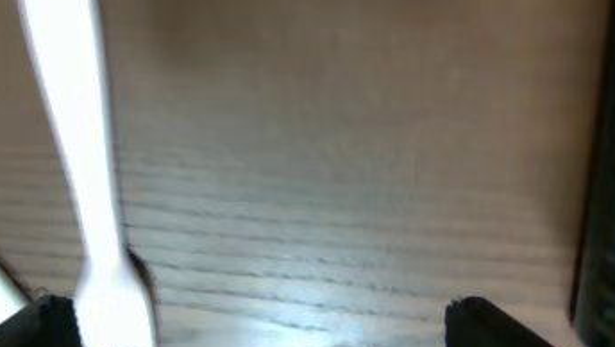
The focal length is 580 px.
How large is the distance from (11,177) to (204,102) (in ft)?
0.24

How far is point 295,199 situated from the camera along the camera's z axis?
0.21 meters

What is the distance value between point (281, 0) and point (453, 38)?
0.200 ft

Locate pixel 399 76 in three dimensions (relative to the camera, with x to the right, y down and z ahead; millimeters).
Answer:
(32, -34, 204)

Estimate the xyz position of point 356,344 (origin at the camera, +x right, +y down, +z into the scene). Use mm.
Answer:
(18, 64, 229)

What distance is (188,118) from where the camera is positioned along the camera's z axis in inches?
7.82

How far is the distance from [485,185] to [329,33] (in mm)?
80

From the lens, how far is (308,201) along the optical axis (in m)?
0.21

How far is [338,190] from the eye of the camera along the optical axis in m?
0.21

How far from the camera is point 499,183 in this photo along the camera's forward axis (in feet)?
0.72

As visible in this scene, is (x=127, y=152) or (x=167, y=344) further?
(x=167, y=344)

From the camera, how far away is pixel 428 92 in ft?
0.68

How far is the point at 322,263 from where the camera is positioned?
0.719 ft

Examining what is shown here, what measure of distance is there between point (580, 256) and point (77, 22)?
0.659 feet

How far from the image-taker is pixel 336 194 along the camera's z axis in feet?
0.70

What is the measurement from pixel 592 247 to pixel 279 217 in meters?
0.11

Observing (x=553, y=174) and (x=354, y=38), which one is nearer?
(x=354, y=38)

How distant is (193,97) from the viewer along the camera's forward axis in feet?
0.65

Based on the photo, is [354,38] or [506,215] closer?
[354,38]

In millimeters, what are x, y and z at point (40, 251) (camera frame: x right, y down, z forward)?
(-97, 28, 205)

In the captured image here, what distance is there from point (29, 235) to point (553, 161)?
19.1cm
